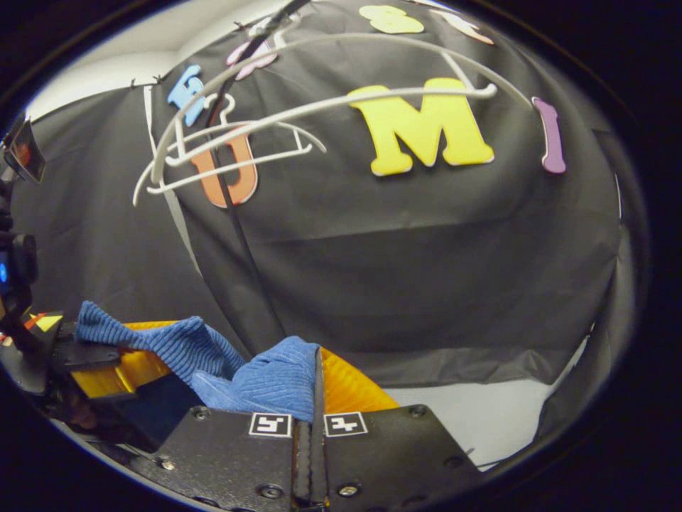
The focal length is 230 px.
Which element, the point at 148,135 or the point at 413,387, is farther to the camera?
the point at 413,387

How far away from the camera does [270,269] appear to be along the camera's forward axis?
728 millimetres

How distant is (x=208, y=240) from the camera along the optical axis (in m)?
0.695

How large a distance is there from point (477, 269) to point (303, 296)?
23.73 inches

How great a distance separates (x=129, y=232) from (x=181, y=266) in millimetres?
307

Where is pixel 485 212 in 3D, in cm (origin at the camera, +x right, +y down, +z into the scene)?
(43.4, -14.4, 56.4)

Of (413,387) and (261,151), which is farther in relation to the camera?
(413,387)

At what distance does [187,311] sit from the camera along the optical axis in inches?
31.50

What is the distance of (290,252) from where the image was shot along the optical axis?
2.291 ft

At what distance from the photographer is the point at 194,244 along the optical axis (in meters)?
0.715

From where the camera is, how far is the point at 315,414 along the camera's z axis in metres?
0.066

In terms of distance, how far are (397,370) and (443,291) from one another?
0.503 meters

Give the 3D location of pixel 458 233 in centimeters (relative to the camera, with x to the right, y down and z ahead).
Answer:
(35.9, -7.7, 62.1)

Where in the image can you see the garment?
[250, 377]

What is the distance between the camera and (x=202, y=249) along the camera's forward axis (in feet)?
2.354

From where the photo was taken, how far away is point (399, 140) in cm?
54.4

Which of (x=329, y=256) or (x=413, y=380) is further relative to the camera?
(x=413, y=380)

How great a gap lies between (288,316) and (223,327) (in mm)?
343
